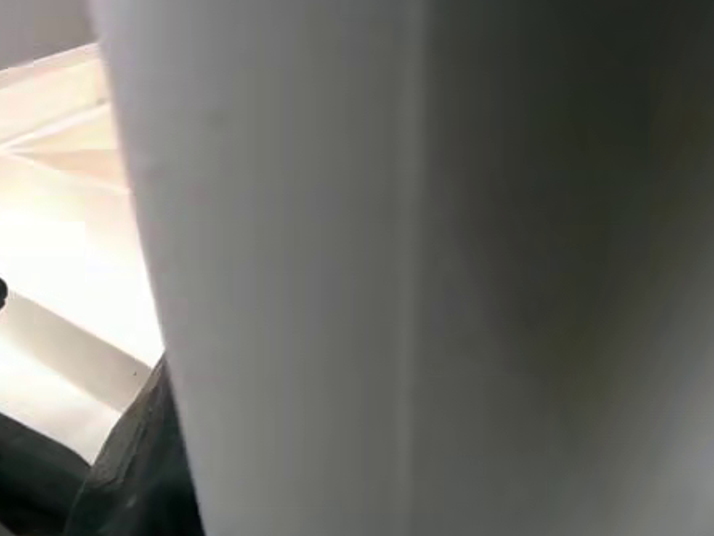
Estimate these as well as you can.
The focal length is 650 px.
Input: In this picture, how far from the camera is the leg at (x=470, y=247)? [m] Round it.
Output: 0.04 metres
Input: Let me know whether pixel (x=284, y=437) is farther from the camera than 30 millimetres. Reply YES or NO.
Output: YES
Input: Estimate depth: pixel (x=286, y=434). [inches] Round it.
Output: 2 inches
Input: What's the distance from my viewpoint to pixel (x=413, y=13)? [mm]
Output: 38 millimetres
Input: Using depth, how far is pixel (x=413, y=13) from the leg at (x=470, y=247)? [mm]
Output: 16 millimetres
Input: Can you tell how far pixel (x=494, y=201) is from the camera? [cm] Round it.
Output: 4 centimetres
